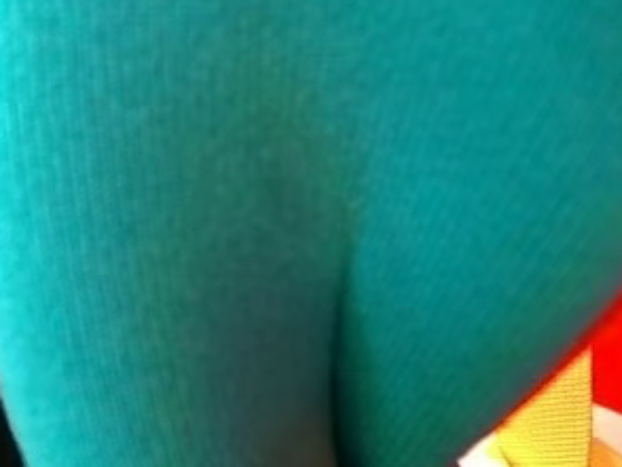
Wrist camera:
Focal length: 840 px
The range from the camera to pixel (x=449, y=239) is 5.6 centimeters.
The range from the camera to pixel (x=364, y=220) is 5.5 centimeters.
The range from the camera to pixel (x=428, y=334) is 5.6 centimeters.
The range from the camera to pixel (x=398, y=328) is 5.6 centimeters.
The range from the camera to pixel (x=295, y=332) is 5.4 centimeters.
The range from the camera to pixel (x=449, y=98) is 5.4 centimeters.
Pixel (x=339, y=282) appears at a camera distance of 5.5 centimeters.
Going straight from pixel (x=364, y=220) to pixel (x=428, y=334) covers 0.9 centimeters.
